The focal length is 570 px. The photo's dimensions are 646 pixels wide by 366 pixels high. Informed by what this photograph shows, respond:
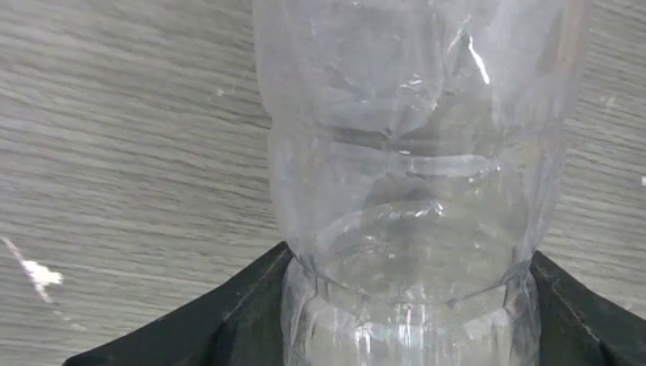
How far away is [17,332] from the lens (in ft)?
0.632

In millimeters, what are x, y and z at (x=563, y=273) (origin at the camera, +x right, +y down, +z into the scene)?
(53, 20, 118)

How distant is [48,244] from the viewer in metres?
0.184

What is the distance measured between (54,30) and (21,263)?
7.0 centimetres

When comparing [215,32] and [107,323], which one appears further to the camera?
[107,323]

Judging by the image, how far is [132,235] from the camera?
184mm

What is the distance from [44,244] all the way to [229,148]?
0.205 feet

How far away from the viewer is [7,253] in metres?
0.185

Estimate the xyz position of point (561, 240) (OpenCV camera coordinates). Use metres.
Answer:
(0.083, 0.020, 0.188)

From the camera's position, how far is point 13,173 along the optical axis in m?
0.177

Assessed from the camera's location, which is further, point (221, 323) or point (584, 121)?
point (584, 121)

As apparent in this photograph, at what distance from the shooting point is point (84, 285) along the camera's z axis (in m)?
0.188

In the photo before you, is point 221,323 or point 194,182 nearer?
point 221,323

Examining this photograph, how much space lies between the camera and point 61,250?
0.185m

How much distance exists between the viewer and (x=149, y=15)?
0.165 metres

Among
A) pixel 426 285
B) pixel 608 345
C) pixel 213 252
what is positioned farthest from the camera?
pixel 213 252

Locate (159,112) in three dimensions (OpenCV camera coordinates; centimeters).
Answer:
(-4.6, -2.0, 17.3)

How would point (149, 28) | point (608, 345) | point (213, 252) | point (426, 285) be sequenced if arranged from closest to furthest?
1. point (608, 345)
2. point (426, 285)
3. point (149, 28)
4. point (213, 252)

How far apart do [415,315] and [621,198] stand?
0.123m

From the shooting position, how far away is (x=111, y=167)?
0.582 feet

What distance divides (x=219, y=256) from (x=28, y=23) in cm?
8.2

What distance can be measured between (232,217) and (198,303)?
2.93 inches

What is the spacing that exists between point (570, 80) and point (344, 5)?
10.3 centimetres
